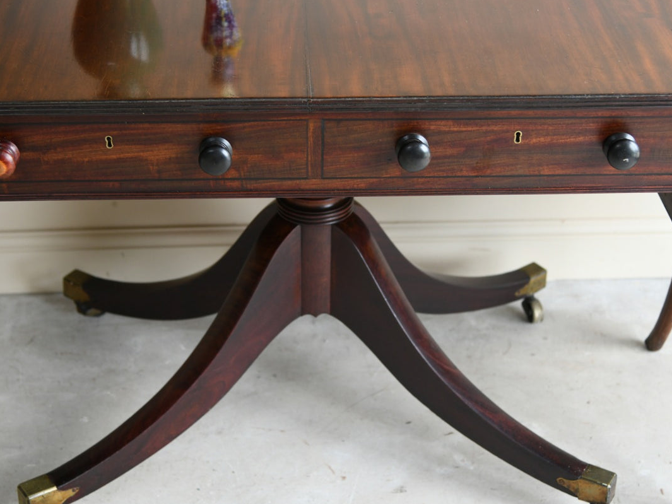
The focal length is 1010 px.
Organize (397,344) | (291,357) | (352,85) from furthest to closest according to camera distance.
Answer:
(291,357)
(397,344)
(352,85)

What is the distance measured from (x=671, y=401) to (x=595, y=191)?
0.77 metres

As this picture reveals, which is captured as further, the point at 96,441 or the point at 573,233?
the point at 573,233

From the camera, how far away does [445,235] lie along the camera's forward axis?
7.15 ft

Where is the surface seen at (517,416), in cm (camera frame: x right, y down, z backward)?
(34, 31, -189)

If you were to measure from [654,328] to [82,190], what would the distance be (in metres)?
1.24

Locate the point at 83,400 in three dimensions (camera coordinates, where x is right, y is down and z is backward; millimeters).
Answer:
(-475, 280, -1905)

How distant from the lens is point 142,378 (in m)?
1.97

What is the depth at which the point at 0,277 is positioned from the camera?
2161 millimetres

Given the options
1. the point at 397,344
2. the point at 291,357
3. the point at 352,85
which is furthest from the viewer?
the point at 291,357

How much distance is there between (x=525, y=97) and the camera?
4.05ft

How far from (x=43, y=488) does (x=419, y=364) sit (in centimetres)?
64

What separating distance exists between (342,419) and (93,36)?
2.89ft

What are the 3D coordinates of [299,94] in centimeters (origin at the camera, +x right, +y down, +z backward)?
(-4, -19, -123)

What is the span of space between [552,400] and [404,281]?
1.20 ft

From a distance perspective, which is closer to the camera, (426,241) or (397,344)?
(397,344)

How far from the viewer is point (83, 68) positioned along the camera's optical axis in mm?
1265

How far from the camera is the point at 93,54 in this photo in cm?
129

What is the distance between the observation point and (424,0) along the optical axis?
1425mm

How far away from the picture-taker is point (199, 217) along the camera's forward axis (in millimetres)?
2135

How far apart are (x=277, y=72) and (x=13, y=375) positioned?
100cm

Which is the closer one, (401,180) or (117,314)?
(401,180)

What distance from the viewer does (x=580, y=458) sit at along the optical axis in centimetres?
181
